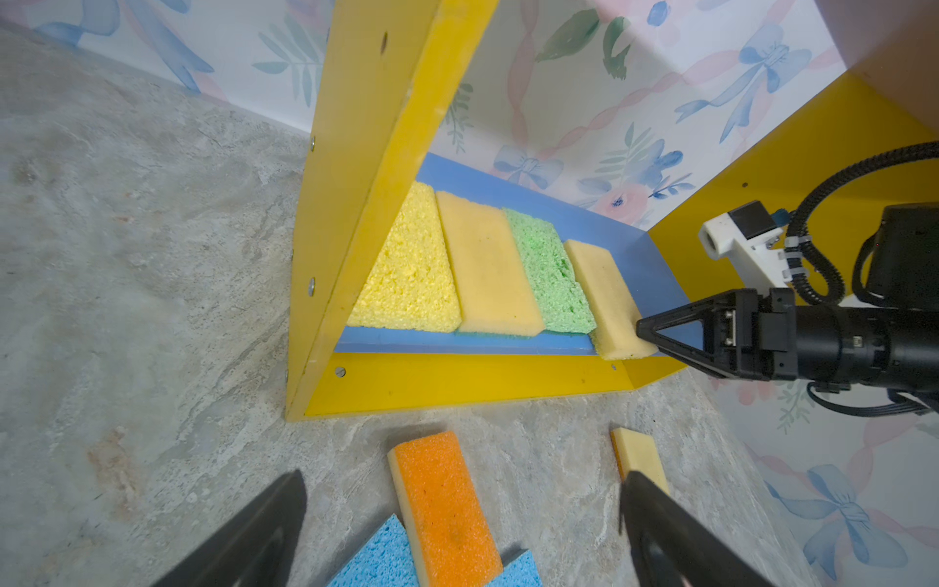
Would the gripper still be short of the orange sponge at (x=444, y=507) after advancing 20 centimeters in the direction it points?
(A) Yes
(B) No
B
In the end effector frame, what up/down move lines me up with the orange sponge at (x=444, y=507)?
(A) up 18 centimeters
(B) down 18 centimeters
B
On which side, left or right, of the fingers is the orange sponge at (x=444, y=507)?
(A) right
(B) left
B
